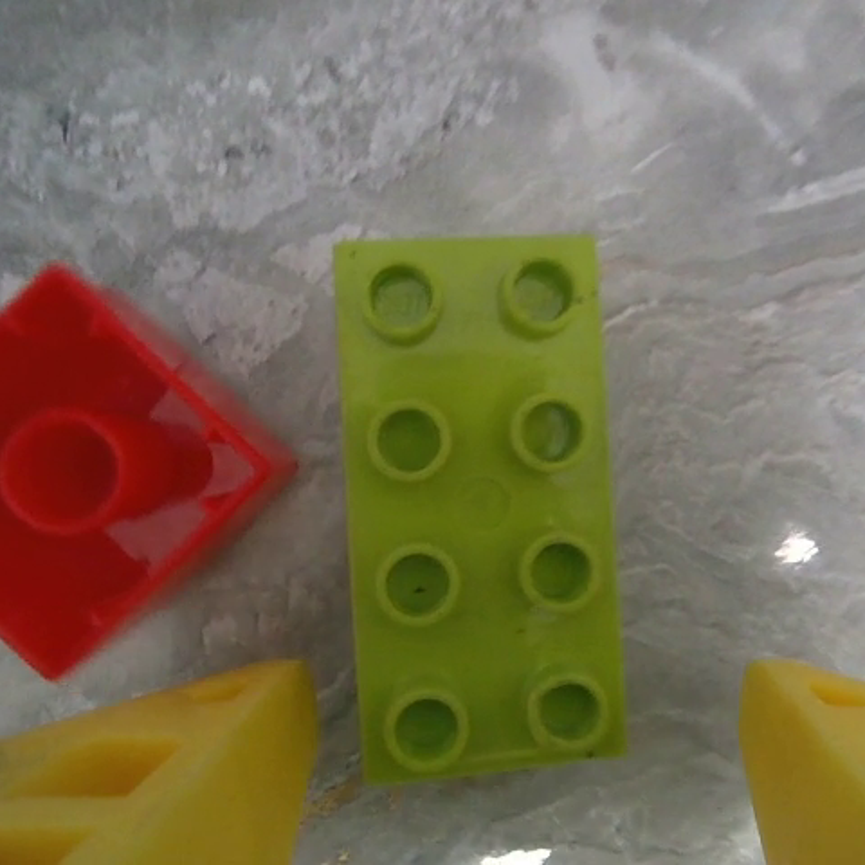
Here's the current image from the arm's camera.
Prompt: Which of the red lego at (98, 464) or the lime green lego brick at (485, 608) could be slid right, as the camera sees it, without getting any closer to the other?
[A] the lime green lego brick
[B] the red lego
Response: A

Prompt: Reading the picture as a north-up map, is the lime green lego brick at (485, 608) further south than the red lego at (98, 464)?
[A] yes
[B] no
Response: A

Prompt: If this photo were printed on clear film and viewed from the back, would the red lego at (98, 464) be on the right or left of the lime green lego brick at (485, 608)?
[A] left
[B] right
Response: B

